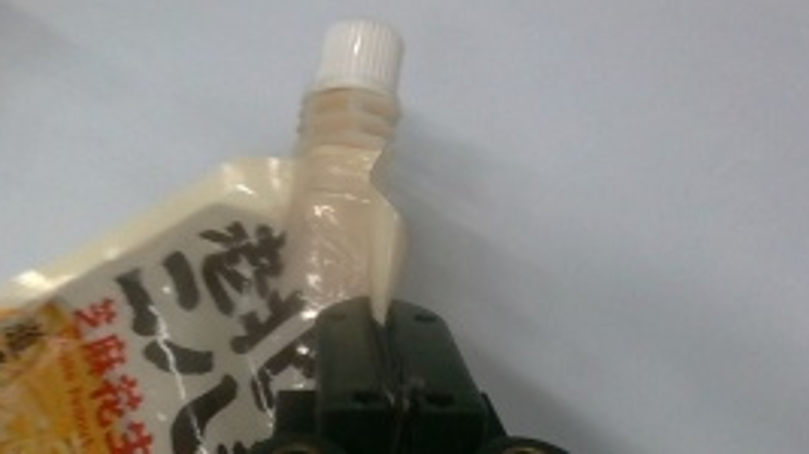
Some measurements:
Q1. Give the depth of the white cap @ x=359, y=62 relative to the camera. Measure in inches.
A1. 5.0 inches, roughly.

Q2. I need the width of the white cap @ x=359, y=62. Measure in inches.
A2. 0.6 inches wide.

